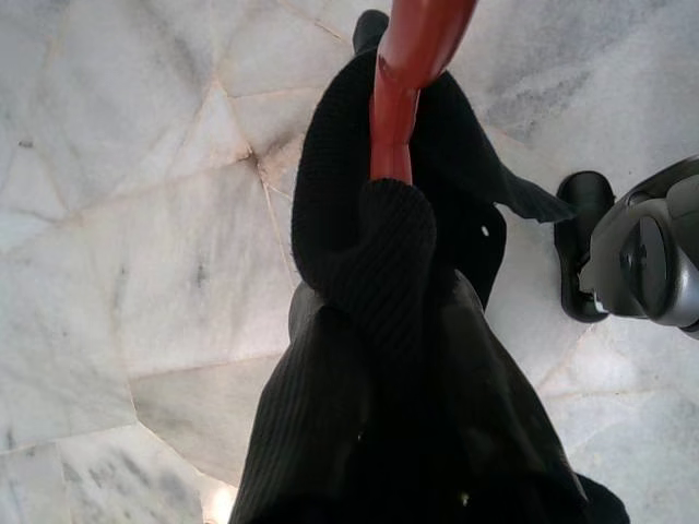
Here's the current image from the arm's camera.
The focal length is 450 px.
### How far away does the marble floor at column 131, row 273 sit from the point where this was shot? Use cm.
~77.3 cm

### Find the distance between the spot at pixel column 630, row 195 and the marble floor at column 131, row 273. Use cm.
~74.3 cm

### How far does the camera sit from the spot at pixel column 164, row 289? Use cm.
~75.8 cm

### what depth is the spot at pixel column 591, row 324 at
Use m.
~0.616 m

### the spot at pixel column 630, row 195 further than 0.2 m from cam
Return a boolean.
true

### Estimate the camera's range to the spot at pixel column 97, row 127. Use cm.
~75.1 cm

